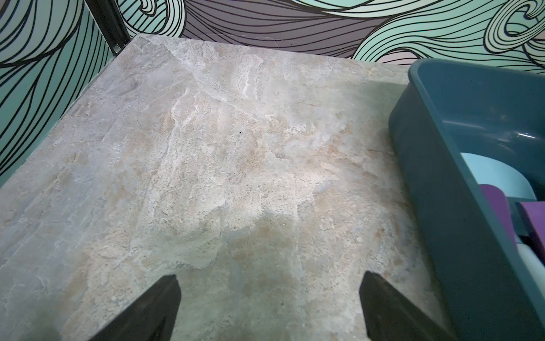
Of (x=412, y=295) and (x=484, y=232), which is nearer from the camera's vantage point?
(x=484, y=232)

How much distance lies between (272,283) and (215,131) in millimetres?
162

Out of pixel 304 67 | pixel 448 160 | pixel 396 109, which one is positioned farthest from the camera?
pixel 304 67

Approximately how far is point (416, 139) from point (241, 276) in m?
0.199

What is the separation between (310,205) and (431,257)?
0.107m

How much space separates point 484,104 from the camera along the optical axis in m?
0.250

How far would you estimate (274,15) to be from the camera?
0.357 metres

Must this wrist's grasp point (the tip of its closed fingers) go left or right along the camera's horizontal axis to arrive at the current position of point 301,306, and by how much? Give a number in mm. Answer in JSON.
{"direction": "right", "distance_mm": 24}

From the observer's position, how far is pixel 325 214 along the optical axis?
0.591 feet

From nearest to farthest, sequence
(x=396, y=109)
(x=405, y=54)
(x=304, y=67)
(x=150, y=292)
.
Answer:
(x=150, y=292) → (x=396, y=109) → (x=304, y=67) → (x=405, y=54)

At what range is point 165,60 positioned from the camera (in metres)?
0.295

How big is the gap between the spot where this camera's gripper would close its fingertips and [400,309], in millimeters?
54

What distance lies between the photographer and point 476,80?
0.230m

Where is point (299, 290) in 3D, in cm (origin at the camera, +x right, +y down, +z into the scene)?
(2.3, 8.4, 14.5)

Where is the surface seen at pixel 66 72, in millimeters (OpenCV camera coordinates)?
(-303, -140, 284)

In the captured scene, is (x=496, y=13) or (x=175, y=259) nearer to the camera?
(x=175, y=259)

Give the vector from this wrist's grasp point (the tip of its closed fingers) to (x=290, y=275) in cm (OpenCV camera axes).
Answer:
(1.6, 2.5, 5.5)

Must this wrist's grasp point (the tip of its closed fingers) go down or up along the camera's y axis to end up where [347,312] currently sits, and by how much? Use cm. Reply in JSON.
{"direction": "down", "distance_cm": 4.6}

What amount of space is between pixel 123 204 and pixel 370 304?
19.7 centimetres

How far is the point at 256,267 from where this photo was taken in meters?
0.152

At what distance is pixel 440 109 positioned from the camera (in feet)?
0.846

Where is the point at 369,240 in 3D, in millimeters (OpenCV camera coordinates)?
(90, 57, 171)

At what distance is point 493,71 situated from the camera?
0.222 meters

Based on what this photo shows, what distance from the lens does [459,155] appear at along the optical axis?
136 mm

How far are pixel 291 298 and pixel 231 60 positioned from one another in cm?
31.5

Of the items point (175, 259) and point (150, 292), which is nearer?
point (150, 292)

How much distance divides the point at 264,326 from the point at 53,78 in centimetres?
39.8
